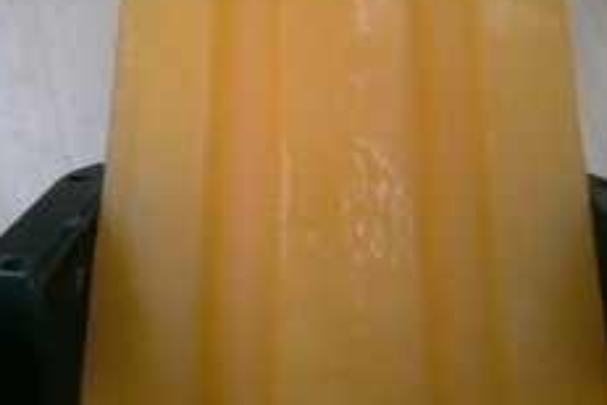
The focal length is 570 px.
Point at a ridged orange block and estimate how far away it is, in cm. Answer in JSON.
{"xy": [348, 303], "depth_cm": 7.4}
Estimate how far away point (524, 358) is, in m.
0.072
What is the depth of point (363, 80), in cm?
8.2
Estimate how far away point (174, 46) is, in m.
0.083
